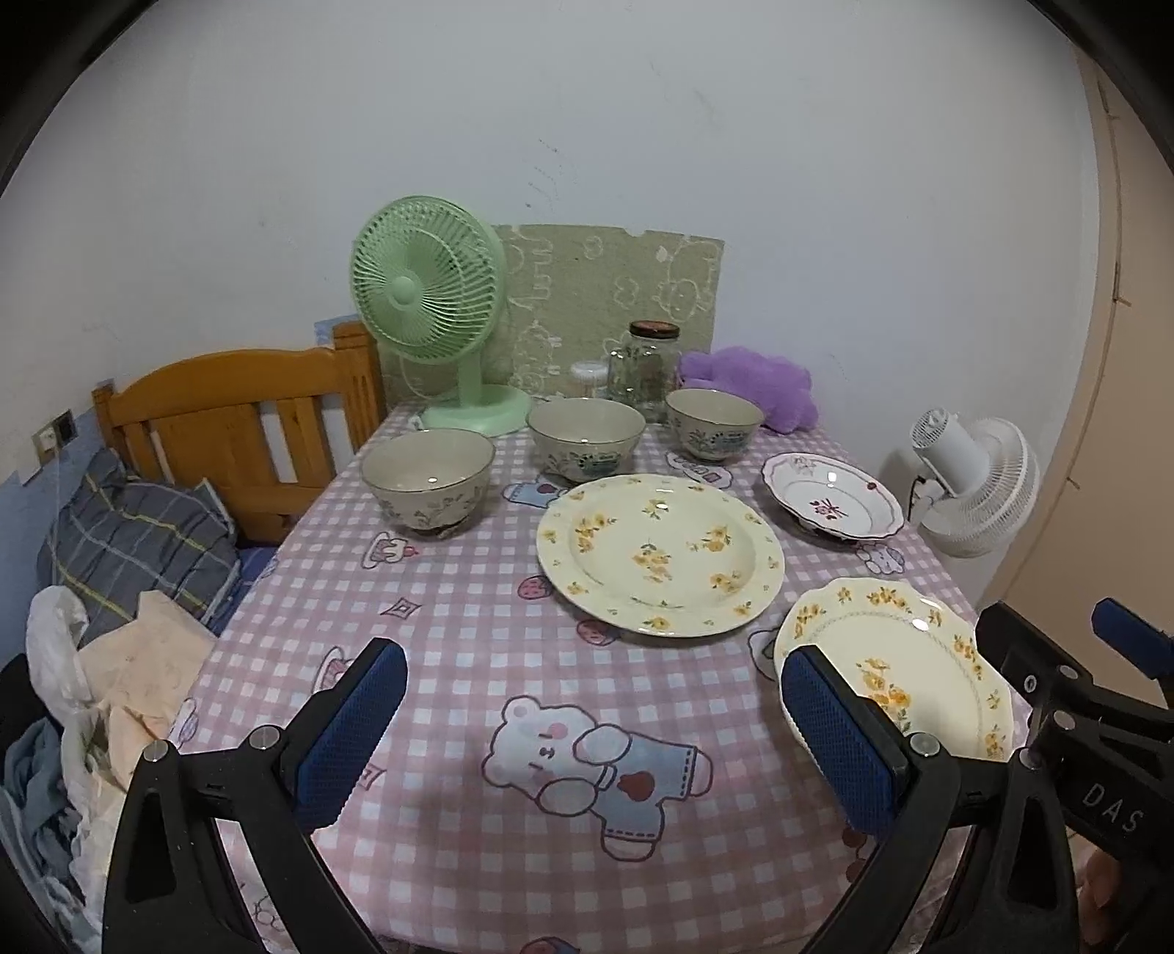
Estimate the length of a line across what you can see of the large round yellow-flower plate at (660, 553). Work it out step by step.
Real size ≈ 20.3 cm
Edge pixels: (535, 539), (785, 573)
Apparent size = √((785 - 535)² + (573 - 539)²) = 252 px
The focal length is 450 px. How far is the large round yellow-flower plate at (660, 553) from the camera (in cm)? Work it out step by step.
Depth = focal length · real size / apparent size = 450 · 20.3 / 252 = 36.2 cm
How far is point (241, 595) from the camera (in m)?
0.67
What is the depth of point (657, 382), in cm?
61.5
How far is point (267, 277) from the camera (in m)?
0.57
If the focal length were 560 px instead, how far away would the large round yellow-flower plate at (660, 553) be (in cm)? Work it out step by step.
Depth = focal length · real size / apparent size = 560 · 20.3 / 252 = 45.1 cm
